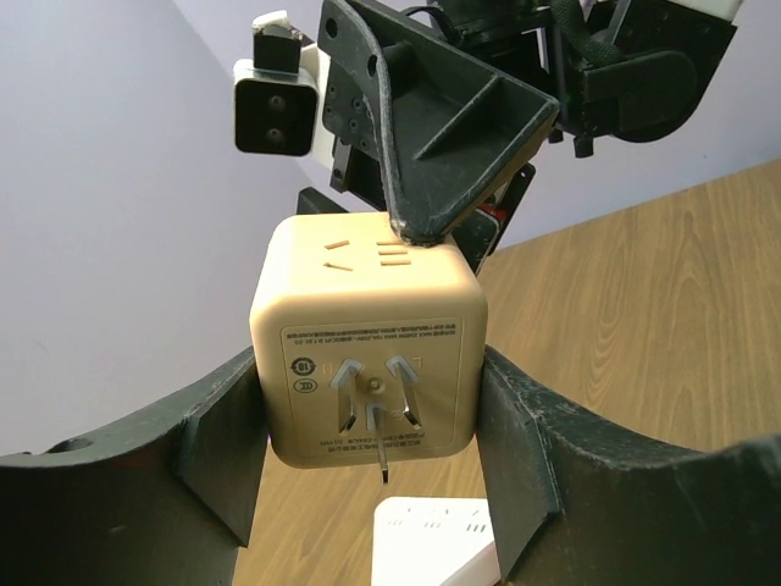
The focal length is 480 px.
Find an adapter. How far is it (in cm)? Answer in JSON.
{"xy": [367, 322], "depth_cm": 11.3}
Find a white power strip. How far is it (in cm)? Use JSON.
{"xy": [432, 542], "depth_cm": 36.6}
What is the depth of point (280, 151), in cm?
26.1
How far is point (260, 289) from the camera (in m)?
0.115
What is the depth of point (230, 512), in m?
0.102
